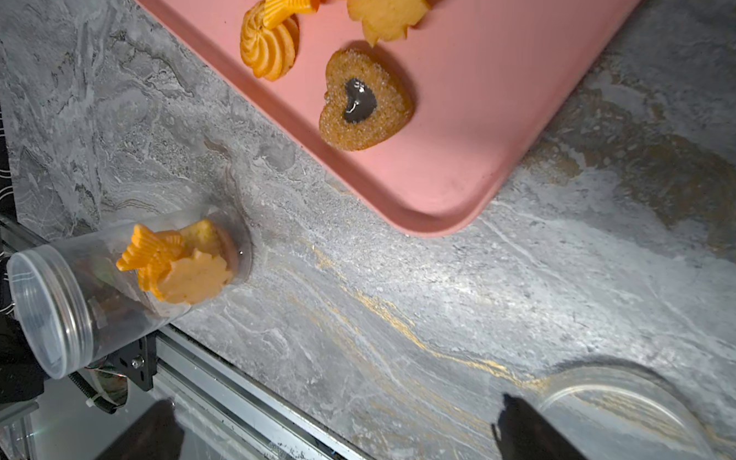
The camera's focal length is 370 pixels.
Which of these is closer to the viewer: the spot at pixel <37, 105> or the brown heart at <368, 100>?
The brown heart at <368, 100>
